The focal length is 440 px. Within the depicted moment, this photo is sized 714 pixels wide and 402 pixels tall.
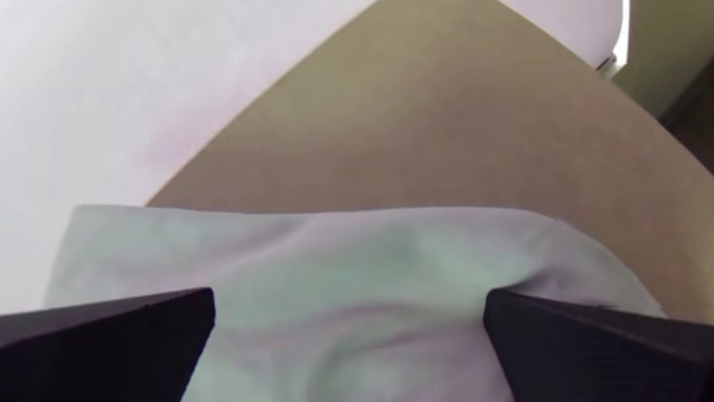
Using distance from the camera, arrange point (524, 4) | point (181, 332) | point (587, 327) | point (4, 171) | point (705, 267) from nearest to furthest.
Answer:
point (587, 327)
point (181, 332)
point (705, 267)
point (4, 171)
point (524, 4)

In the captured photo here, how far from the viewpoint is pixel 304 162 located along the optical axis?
208mm

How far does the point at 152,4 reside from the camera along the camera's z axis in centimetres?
20.1

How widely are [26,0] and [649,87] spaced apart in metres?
0.784

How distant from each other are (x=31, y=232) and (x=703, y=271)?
0.375 m

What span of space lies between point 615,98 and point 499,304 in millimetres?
103

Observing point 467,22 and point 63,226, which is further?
point 63,226

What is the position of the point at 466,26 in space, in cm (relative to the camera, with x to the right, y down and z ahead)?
(5.3, -8.4, 19.5)

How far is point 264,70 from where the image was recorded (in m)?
0.260

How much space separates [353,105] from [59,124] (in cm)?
17.7

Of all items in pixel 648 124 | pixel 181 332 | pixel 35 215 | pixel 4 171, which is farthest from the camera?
pixel 35 215

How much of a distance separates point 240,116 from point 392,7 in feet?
0.350

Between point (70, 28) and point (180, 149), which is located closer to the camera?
point (70, 28)

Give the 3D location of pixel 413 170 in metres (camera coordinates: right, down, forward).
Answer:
(0.023, -0.013, 0.179)

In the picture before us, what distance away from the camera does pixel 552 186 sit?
149 mm

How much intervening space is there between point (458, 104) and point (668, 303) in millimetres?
116

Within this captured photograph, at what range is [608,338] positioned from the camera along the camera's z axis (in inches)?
2.32

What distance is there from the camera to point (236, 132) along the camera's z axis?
0.242m

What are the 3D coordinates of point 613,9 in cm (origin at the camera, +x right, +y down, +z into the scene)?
(28.4, -20.9, 39.0)

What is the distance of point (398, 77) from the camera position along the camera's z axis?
0.662ft

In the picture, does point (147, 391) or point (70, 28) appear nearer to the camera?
point (147, 391)

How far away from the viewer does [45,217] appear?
0.817 ft

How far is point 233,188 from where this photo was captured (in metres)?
0.225
